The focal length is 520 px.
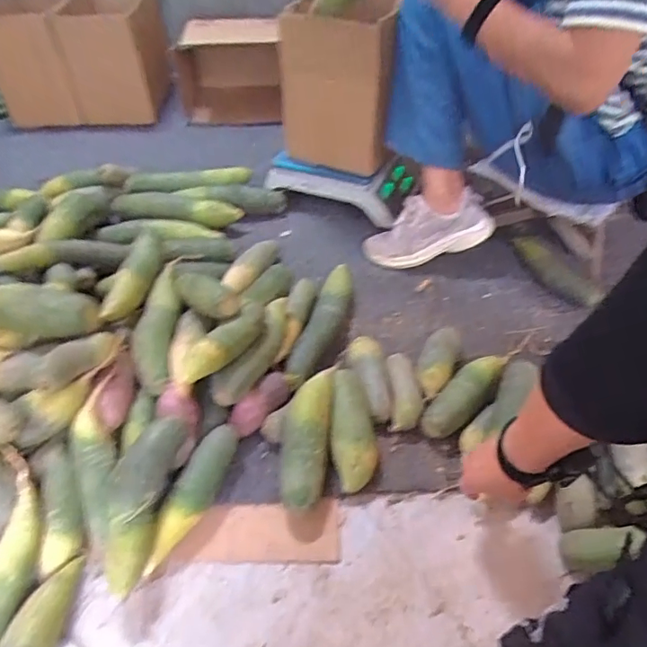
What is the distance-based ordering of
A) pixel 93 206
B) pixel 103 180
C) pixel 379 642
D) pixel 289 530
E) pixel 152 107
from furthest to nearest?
pixel 152 107
pixel 103 180
pixel 93 206
pixel 289 530
pixel 379 642

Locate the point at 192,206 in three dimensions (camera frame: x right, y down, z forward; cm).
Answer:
(-29.4, -26.3, 116.0)

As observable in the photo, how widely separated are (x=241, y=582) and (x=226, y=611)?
3.6 centimetres

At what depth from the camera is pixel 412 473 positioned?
0.748 metres

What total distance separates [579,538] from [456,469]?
17.5 cm

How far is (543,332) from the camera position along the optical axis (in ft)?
3.091

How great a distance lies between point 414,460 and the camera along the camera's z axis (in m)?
0.763

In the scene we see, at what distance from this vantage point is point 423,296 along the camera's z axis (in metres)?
1.005

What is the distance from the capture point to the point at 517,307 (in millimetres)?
986

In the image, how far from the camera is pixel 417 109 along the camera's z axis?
97.6 cm

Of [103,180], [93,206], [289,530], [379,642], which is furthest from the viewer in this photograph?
[103,180]

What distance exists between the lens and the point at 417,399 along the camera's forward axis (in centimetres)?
80.0

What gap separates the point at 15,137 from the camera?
5.730ft

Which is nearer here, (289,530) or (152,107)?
(289,530)

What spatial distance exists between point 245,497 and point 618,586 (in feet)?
1.663

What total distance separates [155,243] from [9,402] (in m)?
0.395

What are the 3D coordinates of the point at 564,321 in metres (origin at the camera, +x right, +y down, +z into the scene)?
(0.447, -0.004, 0.955)

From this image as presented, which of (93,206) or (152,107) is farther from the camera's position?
(152,107)

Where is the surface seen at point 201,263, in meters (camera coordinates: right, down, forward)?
(-0.236, -0.116, 1.001)

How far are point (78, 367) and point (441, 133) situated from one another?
0.781m

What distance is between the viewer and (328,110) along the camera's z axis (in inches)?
41.86

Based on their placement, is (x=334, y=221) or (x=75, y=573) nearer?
(x=75, y=573)

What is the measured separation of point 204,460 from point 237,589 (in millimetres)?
167
